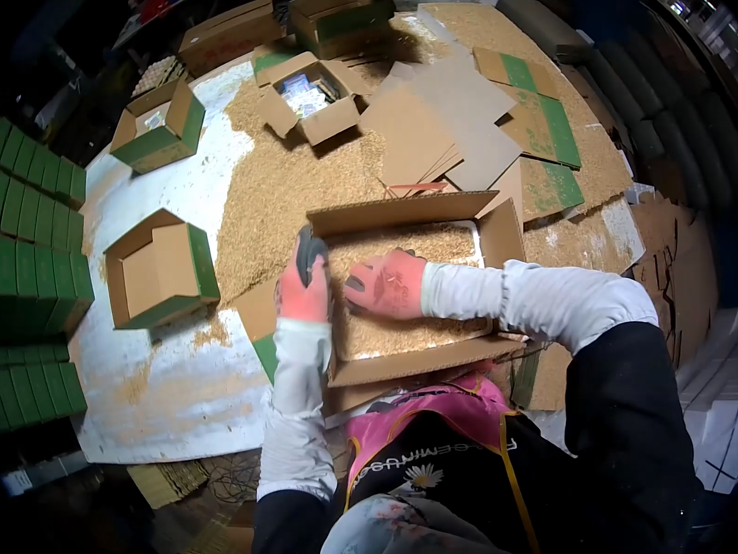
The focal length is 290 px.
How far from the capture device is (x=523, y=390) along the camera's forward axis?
107.6 cm

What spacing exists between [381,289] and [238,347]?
0.476 meters

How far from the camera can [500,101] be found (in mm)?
562

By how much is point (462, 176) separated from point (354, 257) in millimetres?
340

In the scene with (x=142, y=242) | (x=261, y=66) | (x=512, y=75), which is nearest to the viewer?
(x=142, y=242)

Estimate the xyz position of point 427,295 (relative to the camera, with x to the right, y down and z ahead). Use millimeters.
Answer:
(66, 21, 318)

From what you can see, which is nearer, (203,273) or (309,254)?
(309,254)

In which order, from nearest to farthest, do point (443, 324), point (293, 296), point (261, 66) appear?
point (293, 296) < point (443, 324) < point (261, 66)

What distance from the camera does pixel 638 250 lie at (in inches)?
25.02

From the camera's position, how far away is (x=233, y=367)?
615mm

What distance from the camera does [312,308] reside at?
27.6 centimetres

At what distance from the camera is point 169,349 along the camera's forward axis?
62.8 centimetres

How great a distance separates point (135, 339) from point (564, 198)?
1.258 m

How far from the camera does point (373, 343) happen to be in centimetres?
40.2

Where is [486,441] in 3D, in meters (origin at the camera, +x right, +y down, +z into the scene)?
(0.109, 0.156, 0.218)

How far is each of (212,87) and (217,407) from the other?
1058mm

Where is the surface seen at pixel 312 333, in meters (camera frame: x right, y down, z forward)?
(-0.056, 0.055, 0.273)

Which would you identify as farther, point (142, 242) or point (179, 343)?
point (179, 343)

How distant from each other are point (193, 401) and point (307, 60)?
3.107ft

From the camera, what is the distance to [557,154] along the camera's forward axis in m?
0.565

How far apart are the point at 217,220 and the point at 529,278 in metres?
0.715

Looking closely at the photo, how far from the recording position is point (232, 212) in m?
0.647

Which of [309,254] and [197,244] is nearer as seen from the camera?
[309,254]
